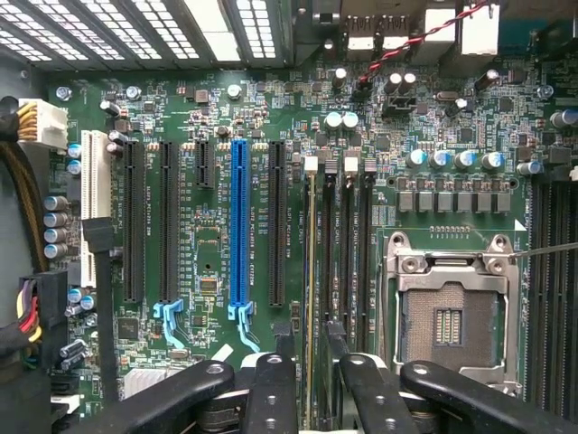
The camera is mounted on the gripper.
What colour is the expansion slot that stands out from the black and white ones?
Blue

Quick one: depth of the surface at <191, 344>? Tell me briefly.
207 millimetres or so.

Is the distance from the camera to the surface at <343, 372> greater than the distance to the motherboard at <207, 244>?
Nope.

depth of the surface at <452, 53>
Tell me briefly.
The camera is 175 millimetres from the surface at <452, 53>.

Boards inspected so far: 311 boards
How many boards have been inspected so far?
311 boards

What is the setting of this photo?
Inside an open computer case

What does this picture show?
A black robot gripper is over a computer motherboard with expansion slots, memory slots and a processor socket.

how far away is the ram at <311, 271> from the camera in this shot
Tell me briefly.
Estimated at 199 millimetres.

